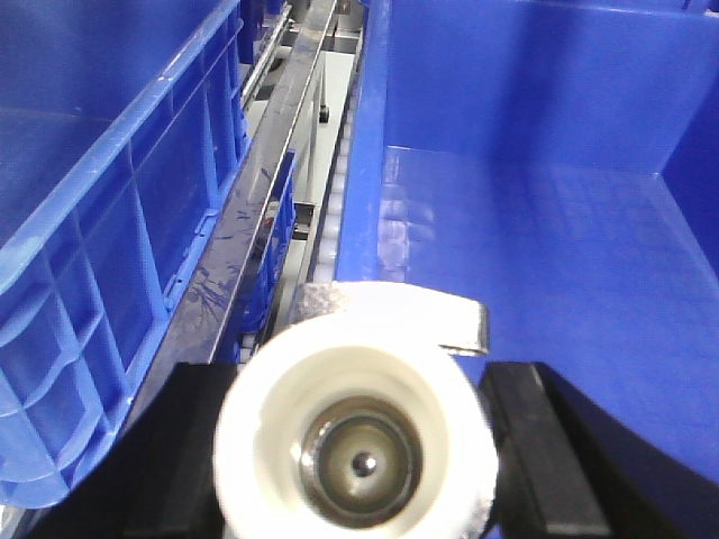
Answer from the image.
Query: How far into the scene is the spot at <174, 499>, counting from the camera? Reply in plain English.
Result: The camera is separated from the spot at <174, 499> by 7.5 cm.
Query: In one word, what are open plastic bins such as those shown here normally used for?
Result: Storage
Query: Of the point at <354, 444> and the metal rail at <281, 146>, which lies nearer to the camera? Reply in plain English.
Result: Of the point at <354, 444> and the metal rail at <281, 146>, the lower depth value goes to the point at <354, 444>.
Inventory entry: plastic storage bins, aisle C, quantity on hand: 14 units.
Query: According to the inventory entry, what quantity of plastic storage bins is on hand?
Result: The inventory entry lists 14 units on hand.
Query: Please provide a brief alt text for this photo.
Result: A white, round device with a dark centre is seen in front of blue plastic bins and metal rails.
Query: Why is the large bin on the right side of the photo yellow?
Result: It is not yellow; it is blue.
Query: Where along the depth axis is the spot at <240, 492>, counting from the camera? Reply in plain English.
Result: Relative to the camera, the spot at <240, 492> sits at a depth of 7.9 cm.
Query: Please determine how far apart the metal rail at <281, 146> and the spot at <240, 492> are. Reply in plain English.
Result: Taking depth into account, the metal rail at <281, 146> and the spot at <240, 492> are 48.0 cm apart.
